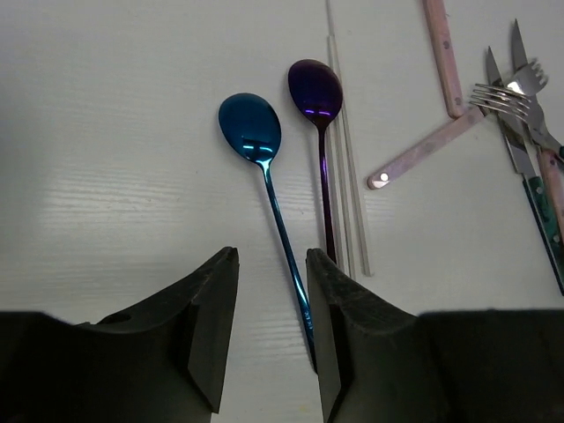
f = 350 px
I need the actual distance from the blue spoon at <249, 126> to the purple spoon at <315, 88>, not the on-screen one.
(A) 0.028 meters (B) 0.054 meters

B

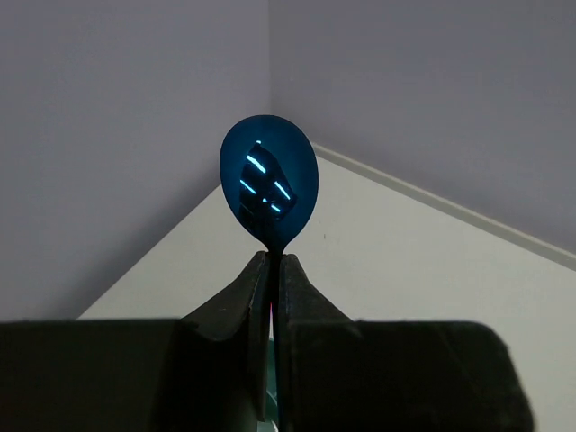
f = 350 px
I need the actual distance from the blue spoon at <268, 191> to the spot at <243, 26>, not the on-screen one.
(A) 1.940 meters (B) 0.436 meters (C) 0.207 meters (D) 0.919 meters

B

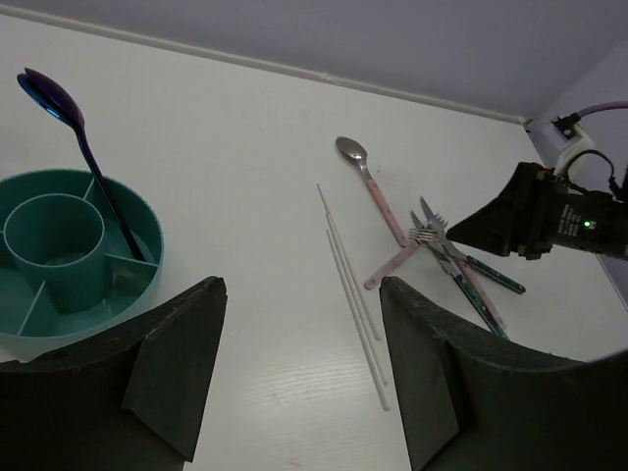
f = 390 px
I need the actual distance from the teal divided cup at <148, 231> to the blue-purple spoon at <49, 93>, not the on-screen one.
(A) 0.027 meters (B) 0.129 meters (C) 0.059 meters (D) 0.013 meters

B

